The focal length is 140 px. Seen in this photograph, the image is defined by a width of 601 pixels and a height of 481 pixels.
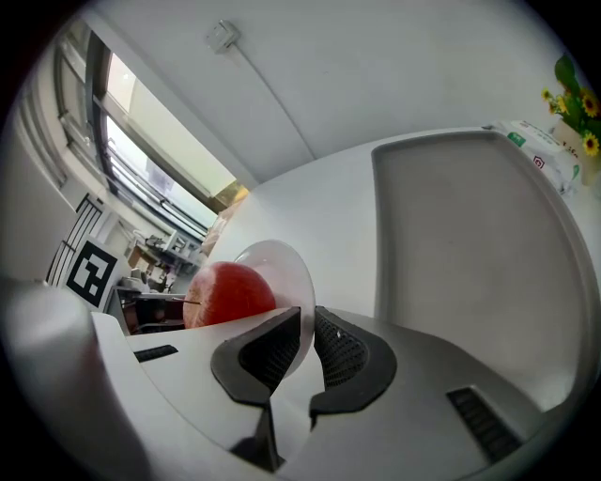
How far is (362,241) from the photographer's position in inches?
7.10

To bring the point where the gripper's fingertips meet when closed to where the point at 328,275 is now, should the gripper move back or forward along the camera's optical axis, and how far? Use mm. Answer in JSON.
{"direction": "forward", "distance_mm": 75}

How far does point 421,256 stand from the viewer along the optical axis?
11.3cm

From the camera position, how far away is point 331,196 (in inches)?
10.56

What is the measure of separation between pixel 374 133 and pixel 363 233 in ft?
1.255

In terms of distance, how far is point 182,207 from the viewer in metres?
1.546

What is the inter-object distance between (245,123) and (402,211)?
556 mm

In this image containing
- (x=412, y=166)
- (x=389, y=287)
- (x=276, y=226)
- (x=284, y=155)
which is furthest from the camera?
(x=284, y=155)

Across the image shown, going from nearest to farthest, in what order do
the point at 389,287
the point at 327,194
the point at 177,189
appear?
the point at 389,287
the point at 327,194
the point at 177,189

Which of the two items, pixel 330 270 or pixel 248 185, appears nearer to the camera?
pixel 330 270

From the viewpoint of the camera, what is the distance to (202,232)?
1914 mm

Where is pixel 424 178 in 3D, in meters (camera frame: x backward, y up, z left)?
(-0.149, 0.082, -0.162)

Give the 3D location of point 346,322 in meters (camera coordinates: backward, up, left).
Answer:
(-0.079, -0.052, -0.026)

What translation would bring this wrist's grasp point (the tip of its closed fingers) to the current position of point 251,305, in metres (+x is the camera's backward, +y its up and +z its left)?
(-0.003, -0.003, 0.038)

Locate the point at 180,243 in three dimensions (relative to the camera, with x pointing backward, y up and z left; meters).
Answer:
(-2.350, -0.091, 2.514)

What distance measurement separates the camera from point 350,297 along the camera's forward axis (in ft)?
0.495

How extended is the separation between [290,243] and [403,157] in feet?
0.813

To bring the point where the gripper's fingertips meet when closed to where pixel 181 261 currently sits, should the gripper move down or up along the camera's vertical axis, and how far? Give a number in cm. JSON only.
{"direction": "down", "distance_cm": 43.3}

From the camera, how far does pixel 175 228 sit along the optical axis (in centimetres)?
212.7

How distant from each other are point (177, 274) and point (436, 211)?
3956mm

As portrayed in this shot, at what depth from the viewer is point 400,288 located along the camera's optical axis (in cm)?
11.1

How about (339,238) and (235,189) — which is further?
(235,189)

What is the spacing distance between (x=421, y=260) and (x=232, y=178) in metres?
1.311

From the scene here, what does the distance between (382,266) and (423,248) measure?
4.7 centimetres

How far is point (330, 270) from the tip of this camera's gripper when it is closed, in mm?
89

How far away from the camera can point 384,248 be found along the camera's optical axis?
0.133 metres
